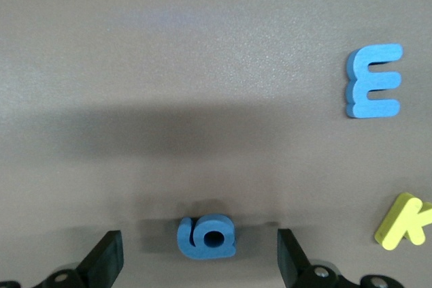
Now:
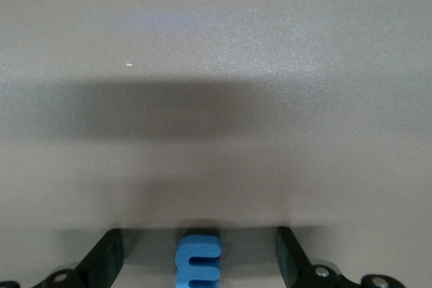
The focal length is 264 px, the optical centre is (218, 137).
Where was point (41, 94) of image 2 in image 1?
out of view
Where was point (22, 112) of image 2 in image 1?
out of view
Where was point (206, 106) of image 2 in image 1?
out of view
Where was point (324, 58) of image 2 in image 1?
out of view
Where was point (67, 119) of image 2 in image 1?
out of view
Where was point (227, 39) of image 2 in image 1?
out of view
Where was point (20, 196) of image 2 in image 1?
[188, 13]
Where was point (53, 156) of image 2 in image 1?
out of view
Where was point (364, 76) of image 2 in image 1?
out of view
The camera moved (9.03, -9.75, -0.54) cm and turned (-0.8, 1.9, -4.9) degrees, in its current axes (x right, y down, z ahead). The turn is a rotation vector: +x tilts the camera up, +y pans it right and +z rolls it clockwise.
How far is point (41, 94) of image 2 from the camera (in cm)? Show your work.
Same point in image 1: out of view, so can't triangulate
Estimated depth ≈ 12.8 cm
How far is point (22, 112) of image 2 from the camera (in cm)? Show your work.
Same point in image 1: out of view, so can't triangulate
Estimated depth ≈ 13.0 cm
